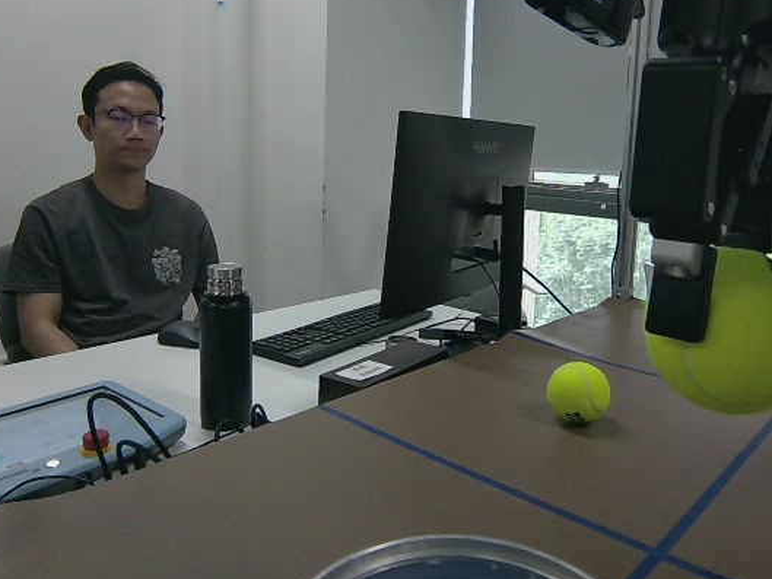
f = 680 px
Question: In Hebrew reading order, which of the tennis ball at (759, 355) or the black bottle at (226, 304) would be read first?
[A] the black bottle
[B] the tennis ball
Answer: [B]

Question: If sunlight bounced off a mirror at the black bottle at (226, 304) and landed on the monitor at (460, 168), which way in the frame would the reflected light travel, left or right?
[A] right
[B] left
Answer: [A]

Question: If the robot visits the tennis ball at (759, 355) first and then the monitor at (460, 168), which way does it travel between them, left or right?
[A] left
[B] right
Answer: [A]

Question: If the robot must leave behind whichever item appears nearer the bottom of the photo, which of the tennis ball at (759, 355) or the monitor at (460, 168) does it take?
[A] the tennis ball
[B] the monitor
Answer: [B]

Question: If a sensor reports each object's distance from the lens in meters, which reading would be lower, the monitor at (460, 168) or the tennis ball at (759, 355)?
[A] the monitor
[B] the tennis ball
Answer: [B]

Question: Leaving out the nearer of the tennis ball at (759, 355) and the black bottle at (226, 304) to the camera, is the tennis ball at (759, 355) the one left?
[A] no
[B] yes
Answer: [A]

